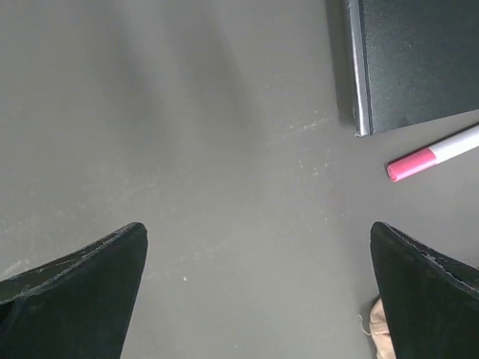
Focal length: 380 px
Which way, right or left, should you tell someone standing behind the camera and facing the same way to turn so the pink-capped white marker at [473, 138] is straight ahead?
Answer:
right
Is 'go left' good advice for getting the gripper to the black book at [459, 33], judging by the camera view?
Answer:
no
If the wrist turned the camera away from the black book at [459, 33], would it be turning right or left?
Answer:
left
